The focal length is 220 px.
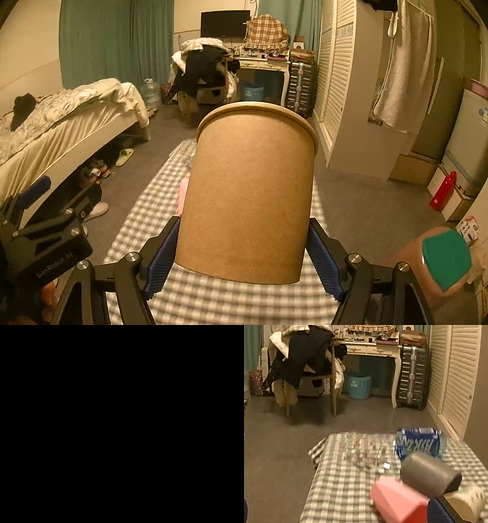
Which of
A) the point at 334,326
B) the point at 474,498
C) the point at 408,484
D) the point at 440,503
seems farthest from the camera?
the point at 334,326

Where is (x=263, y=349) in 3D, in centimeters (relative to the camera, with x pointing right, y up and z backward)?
(-133.2, 100.2, -256.3)

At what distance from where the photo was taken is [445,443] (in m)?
0.497

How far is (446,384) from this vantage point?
1.972 meters

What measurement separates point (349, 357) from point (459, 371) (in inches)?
58.11

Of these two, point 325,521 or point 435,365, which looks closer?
point 325,521

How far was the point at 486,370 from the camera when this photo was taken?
1190 millimetres

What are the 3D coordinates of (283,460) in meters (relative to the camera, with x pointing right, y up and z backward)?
(-0.527, -0.236, -1.323)

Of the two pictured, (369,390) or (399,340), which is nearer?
(399,340)

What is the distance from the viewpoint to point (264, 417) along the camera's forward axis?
196.6 centimetres

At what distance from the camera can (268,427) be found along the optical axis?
1.769 m

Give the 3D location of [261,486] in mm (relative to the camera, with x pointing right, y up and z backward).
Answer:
(-566, -341, -1065)

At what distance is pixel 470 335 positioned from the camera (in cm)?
140.2

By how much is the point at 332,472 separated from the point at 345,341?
2.219m

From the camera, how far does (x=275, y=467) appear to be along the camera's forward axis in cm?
125.1

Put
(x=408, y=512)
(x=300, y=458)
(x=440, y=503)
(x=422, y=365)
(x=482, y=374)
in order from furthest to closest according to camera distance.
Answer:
(x=422, y=365), (x=300, y=458), (x=482, y=374), (x=408, y=512), (x=440, y=503)

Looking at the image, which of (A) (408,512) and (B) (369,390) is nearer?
(A) (408,512)

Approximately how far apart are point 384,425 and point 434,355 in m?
1.057

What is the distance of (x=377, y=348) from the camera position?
228.4cm

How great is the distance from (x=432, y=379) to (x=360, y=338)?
0.930m

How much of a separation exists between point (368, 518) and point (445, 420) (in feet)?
5.806

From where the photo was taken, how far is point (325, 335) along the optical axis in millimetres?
1612

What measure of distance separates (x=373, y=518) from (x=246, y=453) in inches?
52.00
